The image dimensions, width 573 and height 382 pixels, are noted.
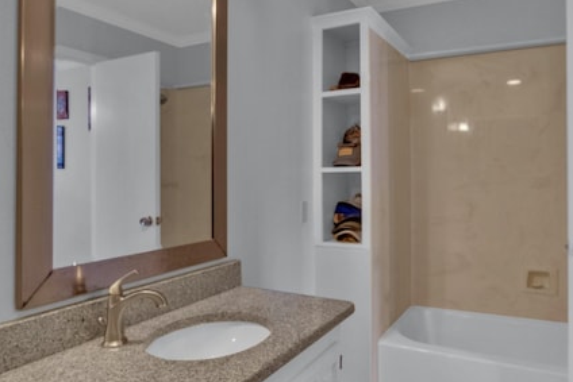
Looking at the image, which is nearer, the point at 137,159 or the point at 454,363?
the point at 137,159

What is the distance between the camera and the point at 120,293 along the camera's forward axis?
1.26 m

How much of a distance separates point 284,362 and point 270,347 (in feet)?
0.17

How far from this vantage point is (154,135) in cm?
148

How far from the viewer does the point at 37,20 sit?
1111 millimetres

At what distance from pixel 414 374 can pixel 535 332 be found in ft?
2.99

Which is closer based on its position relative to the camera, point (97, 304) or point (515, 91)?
point (97, 304)

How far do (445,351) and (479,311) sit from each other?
0.71 meters

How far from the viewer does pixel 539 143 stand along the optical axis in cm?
266

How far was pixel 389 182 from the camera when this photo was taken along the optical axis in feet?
8.60

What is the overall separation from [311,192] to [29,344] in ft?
5.02

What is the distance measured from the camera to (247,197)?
1902 mm

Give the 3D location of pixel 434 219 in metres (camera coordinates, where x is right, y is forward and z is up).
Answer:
(0.99, 2.99, -0.19)

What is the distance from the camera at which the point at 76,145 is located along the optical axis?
4.06 feet

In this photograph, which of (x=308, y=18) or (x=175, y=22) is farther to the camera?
(x=308, y=18)

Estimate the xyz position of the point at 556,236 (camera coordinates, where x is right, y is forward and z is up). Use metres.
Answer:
(1.61, 2.64, -0.27)

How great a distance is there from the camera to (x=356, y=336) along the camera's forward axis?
2398 mm

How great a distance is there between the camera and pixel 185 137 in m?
1.59

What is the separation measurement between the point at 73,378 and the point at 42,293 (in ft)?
0.79

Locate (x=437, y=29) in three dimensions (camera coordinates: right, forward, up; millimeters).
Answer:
(992, 2871, 1067)

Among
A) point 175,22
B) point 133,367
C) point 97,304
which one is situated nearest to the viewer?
point 133,367

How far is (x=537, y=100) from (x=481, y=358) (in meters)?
1.55

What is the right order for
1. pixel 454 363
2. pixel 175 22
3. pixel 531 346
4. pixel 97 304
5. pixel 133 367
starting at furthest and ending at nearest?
pixel 531 346
pixel 454 363
pixel 175 22
pixel 97 304
pixel 133 367
